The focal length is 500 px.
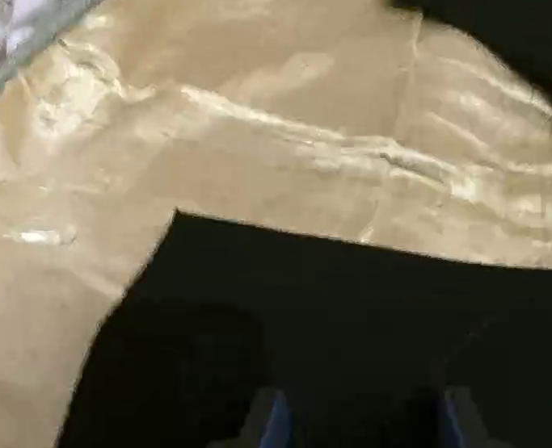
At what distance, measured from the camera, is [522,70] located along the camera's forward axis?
0.226 meters

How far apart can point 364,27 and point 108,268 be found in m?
0.182

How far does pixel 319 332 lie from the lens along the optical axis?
0.434 feet

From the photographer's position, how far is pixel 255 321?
13.6 centimetres

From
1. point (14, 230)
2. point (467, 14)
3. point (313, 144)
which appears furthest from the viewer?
point (467, 14)

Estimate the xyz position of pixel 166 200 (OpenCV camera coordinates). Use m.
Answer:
(-0.039, -0.009, 0.173)

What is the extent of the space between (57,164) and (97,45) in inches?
2.88

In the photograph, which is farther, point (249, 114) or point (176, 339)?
point (249, 114)

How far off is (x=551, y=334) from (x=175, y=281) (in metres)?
0.112

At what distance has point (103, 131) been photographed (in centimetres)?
19.7

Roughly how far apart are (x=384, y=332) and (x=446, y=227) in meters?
0.054

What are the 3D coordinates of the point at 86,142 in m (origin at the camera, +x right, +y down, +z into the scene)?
(-0.079, -0.034, 0.194)

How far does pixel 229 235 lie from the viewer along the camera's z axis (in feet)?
0.523

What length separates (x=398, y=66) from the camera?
22.5 cm

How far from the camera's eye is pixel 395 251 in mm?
151

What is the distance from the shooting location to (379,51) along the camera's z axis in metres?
0.235

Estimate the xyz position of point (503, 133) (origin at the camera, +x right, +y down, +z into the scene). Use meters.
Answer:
(0.099, -0.042, 0.200)

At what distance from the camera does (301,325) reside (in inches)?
5.28

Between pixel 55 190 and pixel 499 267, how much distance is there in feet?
0.529

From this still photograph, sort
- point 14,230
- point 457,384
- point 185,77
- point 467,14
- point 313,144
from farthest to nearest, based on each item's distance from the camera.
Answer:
1. point 467,14
2. point 185,77
3. point 313,144
4. point 14,230
5. point 457,384

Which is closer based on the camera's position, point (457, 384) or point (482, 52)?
point (457, 384)

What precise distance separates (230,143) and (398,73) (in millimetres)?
89

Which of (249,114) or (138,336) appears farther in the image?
(249,114)
